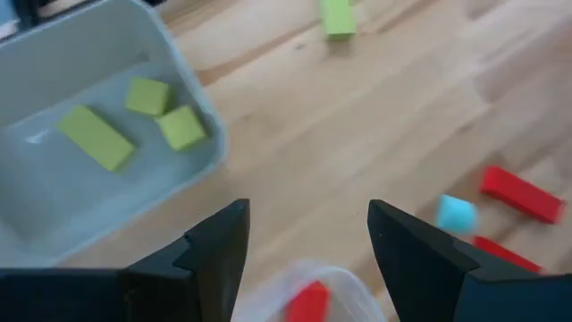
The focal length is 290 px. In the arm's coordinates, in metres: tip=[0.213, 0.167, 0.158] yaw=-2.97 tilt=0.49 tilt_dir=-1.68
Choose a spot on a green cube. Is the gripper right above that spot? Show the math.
Green cube: pixel (149, 92)
Where the gripper would land: (273, 206)
Error right in the picture ≈ -0.107 m
Error up in the picture ≈ 0.096 m
Picture right, in the arm's axes = (cos(yaw), sin(yaw)) = (cos(-2.97), sin(-2.97)) = (-0.985, -0.171)
Picture up, in the arm's axes = (-sin(yaw), cos(yaw)) = (0.171, -0.985)
Move = error right * picture right + error up * picture up = -0.107 * (-0.985, -0.171) + 0.096 * (0.171, -0.985) = (0.122, -0.076) m
New position = tip + move = (0.213, 0.167) + (0.122, -0.076) = (0.335, 0.091) m
Length of the move = sqrt(0.122^2 + (-0.076)^2) = 0.144 m
Lined up (within 0.02 m)? 0.144 >= 0.02, so no
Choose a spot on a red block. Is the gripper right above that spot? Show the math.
Red block: pixel (527, 198)
Where the gripper would land: (273, 206)
Error right in the picture ≈ 0.274 m
Error up in the picture ≈ 0.005 m
Picture right, in the arm's axes = (cos(yaw), sin(yaw)) = (cos(-2.97), sin(-2.97)) = (-0.985, -0.171)
Picture up, in the arm's axes = (-sin(yaw), cos(yaw)) = (0.171, -0.985)
Move = error right * picture right + error up * picture up = 0.274 * (-0.985, -0.171) + 0.005 * (0.171, -0.985) = (-0.269, -0.052) m
New position = tip + move = (0.213, 0.167) + (-0.269, -0.052) = (-0.056, 0.115) m
Length of the move = sqrt((-0.269)^2 + (-0.052)^2) = 0.274 m
Lined up (within 0.02 m)? 0.274 >= 0.02, so no
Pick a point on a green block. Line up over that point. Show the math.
Green block: pixel (86, 129)
Where the gripper would land: (273, 206)
Error right in the picture ≈ -0.160 m
Error up in the picture ≈ 0.065 m
Picture right, in the arm's axes = (cos(yaw), sin(yaw)) = (cos(-2.97), sin(-2.97)) = (-0.985, -0.171)
Picture up, in the arm's axes = (-sin(yaw), cos(yaw)) = (0.171, -0.985)
Move = error right * picture right + error up * picture up = -0.160 * (-0.985, -0.171) + 0.065 * (0.171, -0.985) = (0.169, -0.037) m
New position = tip + move = (0.213, 0.167) + (0.169, -0.037) = (0.382, 0.130) m
Length of the move = sqrt(0.169^2 + (-0.037)^2) = 0.173 m
Lined up before moving (within 0.02 m)? 0.173 >= 0.02, so no
